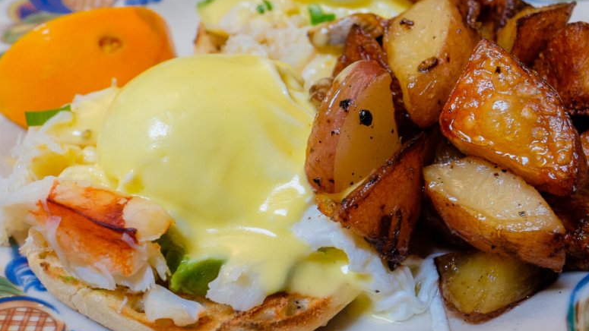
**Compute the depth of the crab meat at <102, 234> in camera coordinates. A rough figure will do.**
179mm.

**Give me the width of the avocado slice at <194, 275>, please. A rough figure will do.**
14mm.

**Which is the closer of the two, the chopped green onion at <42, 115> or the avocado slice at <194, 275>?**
The avocado slice.

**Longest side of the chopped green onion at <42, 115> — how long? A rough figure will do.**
13mm.

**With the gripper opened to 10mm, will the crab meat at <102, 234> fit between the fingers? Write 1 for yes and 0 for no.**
0

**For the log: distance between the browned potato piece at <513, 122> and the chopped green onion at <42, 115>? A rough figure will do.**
135mm.

